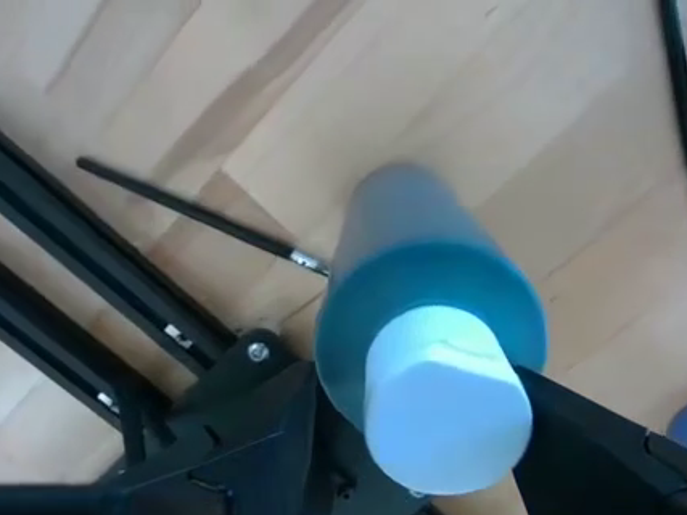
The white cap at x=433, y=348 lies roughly 0.027 meters from the fingertips.
